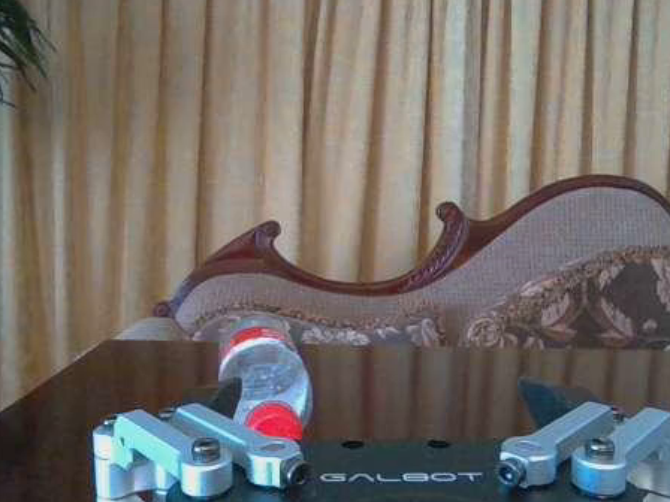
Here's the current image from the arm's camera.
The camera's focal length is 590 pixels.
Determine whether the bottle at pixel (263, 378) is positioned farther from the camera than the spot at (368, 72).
no
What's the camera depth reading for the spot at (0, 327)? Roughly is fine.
about 2.3m
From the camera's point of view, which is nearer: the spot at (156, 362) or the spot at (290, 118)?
the spot at (156, 362)
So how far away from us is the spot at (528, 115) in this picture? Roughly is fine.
about 2.4m
